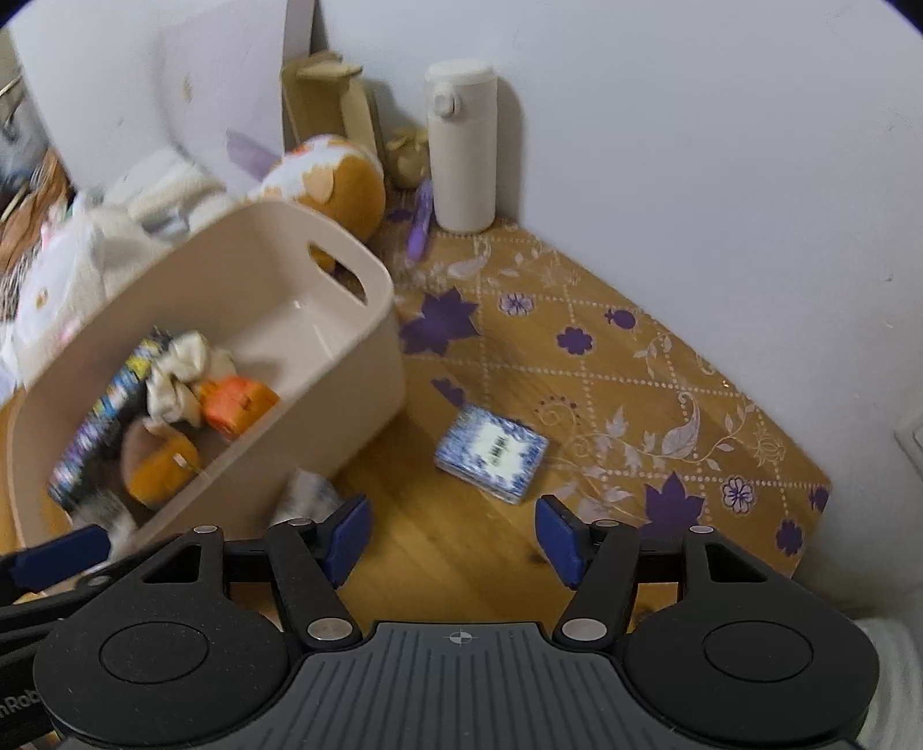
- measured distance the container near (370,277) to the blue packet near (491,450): 13.6 centimetres
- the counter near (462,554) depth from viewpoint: 27.0 centimetres
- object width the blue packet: 6.5 centimetres
